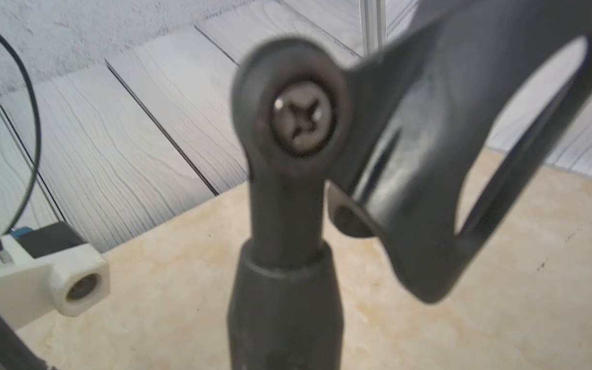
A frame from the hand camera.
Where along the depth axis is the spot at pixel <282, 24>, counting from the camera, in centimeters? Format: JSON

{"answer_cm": 55.3}

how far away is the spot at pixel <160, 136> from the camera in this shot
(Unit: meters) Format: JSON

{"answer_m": 0.492}

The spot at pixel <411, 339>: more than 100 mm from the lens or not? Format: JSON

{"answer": true}

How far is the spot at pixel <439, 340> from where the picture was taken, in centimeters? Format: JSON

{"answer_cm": 26.6}

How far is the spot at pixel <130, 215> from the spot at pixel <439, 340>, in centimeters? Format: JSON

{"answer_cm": 44.8}

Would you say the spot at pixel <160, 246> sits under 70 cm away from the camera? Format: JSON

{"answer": true}

